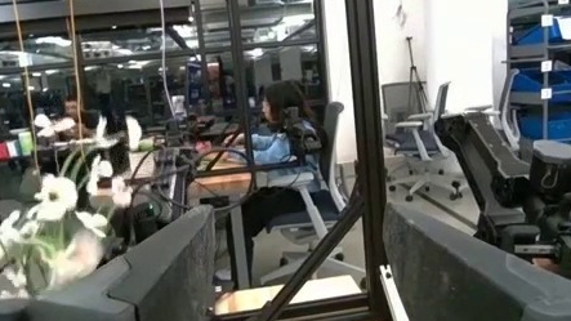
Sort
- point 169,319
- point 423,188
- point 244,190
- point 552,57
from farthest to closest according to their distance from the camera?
point 552,57 > point 423,188 > point 244,190 > point 169,319

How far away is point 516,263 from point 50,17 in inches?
199.93

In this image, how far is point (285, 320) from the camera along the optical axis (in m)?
0.766

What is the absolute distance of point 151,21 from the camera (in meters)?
4.310

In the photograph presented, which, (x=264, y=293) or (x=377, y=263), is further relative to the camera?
(x=264, y=293)

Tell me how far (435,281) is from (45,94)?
502.9cm

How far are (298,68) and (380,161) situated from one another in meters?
4.056

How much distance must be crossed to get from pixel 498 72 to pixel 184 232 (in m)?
4.867

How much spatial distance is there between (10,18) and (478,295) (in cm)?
527.4

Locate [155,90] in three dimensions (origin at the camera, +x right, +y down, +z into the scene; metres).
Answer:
(-1.398, -0.746, 4.385)

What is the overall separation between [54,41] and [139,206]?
178.84 inches

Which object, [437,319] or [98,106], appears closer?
[437,319]

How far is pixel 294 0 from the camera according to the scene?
14.946 ft

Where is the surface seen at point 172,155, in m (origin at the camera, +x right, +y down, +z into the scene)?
(-0.211, -0.010, 0.765)

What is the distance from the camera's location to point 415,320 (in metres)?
0.092

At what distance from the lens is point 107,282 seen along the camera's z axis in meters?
0.064

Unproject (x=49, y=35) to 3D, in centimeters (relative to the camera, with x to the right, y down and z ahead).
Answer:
(-251.1, -133.0, 425.4)

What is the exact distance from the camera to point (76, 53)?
4.295 meters

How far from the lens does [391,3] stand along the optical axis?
4323 millimetres

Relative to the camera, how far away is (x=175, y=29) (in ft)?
14.144

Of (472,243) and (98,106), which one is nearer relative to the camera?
(472,243)

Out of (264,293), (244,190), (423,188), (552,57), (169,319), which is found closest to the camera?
(169,319)

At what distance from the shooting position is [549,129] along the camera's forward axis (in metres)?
4.758
